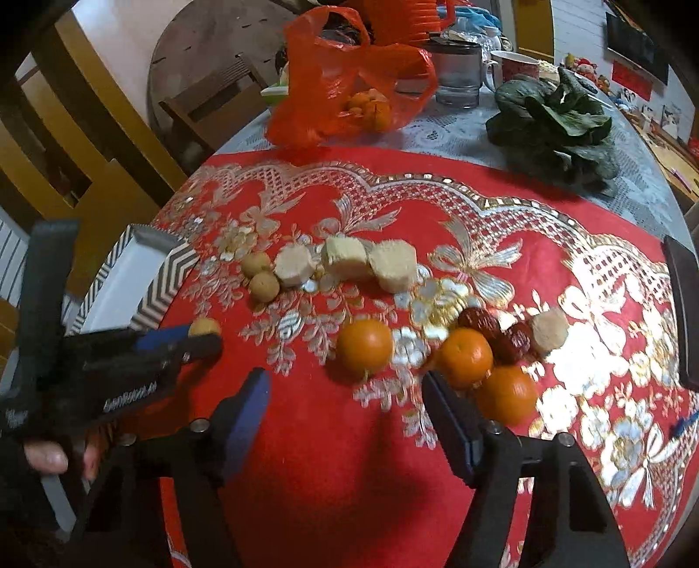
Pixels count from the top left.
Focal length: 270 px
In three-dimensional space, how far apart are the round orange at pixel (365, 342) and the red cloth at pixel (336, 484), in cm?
9.0 cm
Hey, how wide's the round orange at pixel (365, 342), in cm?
3.2 cm
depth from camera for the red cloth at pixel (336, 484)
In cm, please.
13.5 cm
